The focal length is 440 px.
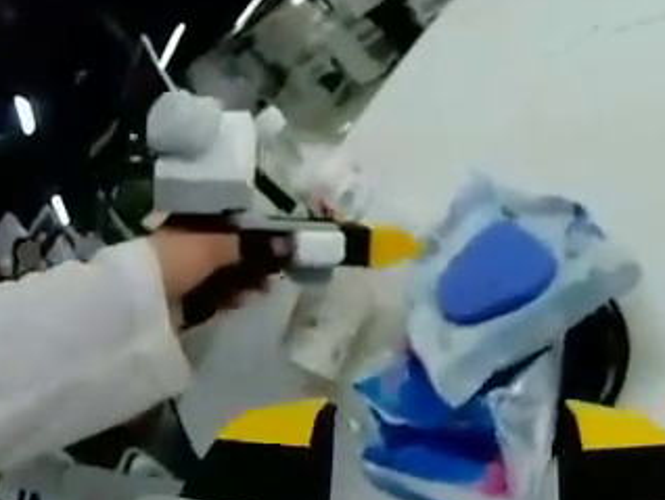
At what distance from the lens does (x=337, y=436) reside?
12.57 inches

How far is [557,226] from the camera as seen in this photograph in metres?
0.24

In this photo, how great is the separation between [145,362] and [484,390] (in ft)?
0.60

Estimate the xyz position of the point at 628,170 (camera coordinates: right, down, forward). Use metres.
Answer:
(0.200, -0.051, 0.249)

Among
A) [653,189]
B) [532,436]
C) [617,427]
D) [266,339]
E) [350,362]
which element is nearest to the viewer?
[617,427]

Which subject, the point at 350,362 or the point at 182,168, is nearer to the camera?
the point at 182,168

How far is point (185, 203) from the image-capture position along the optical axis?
0.832 feet

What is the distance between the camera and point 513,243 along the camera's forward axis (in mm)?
259

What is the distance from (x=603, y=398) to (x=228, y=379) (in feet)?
1.48

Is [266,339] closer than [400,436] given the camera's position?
No

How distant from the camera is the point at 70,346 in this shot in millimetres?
210

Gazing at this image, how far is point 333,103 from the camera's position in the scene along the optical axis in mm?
4487

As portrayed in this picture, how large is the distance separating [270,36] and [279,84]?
576mm

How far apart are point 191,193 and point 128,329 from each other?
0.09m

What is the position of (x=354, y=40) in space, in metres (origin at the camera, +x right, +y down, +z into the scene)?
(0.141, -1.917, 3.766)

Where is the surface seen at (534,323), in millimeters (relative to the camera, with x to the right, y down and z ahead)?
(84, 33, 172)

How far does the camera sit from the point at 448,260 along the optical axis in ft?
1.06

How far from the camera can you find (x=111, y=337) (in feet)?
0.74

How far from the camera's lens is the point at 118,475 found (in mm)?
366

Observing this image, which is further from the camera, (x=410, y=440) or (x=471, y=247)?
(x=471, y=247)

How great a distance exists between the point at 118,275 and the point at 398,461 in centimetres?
19.1

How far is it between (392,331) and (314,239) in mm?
125

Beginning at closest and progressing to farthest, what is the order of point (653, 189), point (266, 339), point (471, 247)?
point (653, 189) < point (471, 247) < point (266, 339)
